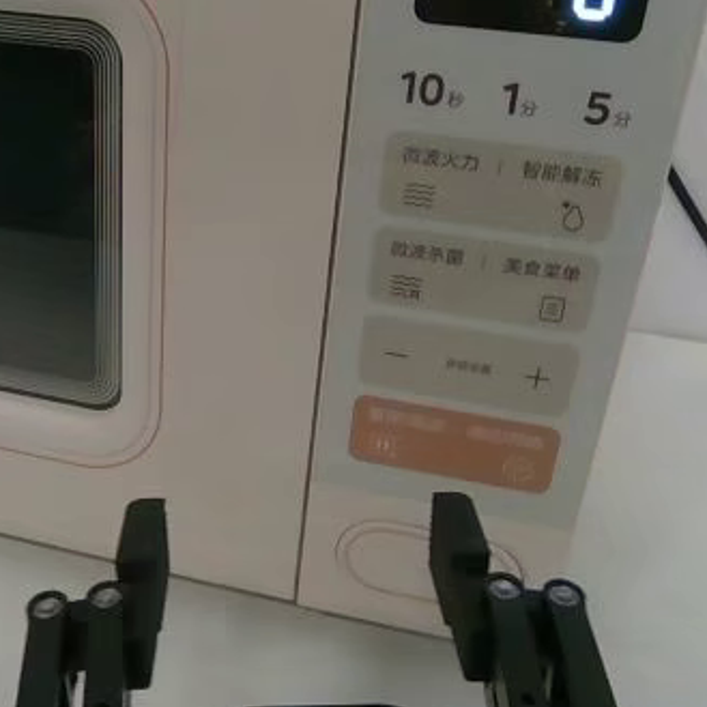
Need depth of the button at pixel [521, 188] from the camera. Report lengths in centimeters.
roughly 21.6 cm

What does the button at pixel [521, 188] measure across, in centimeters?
roughly 2.1 cm

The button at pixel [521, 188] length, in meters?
roughly 0.058 m

